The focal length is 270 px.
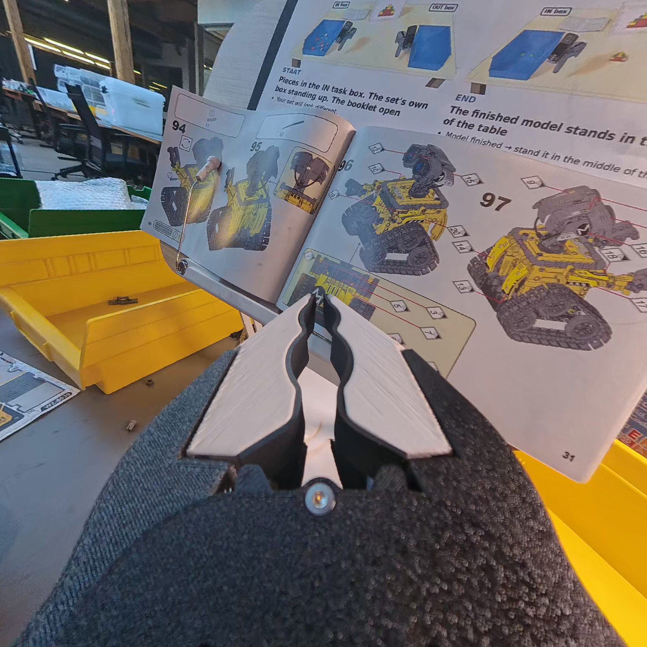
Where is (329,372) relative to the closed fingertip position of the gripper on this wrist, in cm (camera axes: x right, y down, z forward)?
(0.4, 4.4, 1.1)

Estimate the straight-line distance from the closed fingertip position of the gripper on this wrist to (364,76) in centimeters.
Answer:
15.2

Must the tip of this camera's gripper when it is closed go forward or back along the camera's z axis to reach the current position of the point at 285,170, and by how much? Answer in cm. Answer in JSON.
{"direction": "forward", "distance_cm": 2.8}

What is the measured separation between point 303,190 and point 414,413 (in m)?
0.16

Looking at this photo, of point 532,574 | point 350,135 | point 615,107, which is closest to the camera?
point 532,574

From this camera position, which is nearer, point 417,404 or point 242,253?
point 417,404

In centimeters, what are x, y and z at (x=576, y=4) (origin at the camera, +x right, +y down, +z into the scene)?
(12.7, -16.0, 13.6)

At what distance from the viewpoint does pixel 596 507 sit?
25.0 centimetres

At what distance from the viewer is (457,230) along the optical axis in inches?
5.50

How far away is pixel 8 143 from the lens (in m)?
1.71

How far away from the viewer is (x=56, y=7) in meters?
4.40

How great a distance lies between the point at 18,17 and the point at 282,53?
25.340 feet

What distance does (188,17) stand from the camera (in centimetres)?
486.3

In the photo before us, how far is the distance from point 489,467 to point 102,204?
709mm

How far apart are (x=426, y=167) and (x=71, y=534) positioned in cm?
33.3

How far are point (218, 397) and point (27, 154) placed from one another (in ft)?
19.90

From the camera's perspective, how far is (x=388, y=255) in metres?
0.15

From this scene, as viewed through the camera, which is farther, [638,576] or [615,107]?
[638,576]

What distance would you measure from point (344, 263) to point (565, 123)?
4.95 inches

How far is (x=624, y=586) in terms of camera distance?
0.23 meters

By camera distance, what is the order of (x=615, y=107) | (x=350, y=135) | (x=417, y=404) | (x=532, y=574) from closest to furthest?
(x=532, y=574) → (x=417, y=404) → (x=615, y=107) → (x=350, y=135)

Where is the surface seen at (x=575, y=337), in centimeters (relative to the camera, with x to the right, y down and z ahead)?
(11.1, 0.6, 11.9)

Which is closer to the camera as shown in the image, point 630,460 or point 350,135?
point 350,135

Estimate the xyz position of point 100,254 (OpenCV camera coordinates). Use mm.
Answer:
(-322, -99, 392)

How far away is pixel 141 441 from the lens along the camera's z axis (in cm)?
6.5

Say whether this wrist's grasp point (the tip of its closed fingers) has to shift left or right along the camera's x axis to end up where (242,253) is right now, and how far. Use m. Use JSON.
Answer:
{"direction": "left", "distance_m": 0.056}

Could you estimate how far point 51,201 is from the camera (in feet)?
1.62
